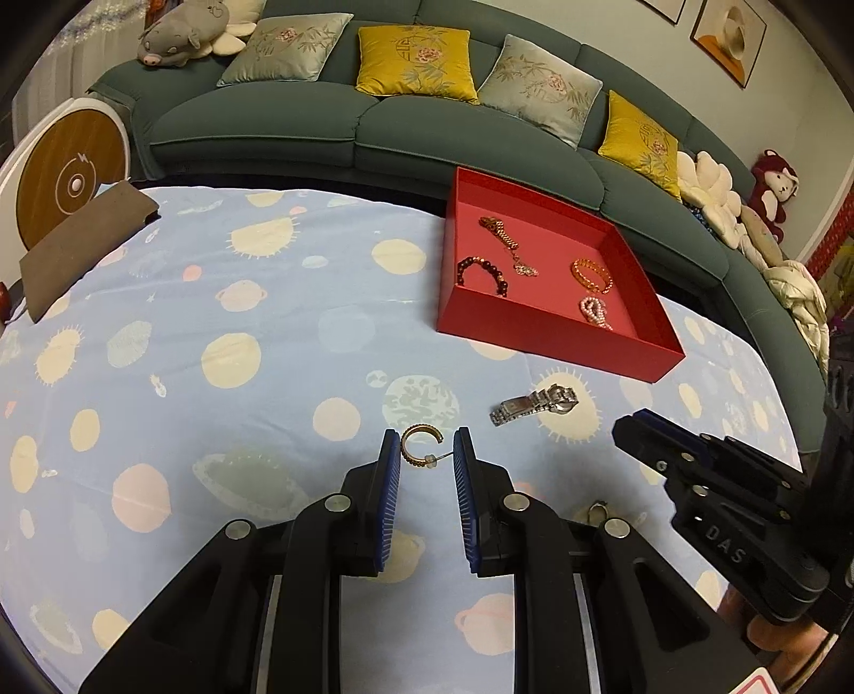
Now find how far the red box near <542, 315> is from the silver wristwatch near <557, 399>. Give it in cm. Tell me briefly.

About 6.6 cm apart.

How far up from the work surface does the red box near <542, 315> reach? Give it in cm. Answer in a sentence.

It's 4.9 cm tall.

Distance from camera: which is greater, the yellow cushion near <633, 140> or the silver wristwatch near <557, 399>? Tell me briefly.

the yellow cushion

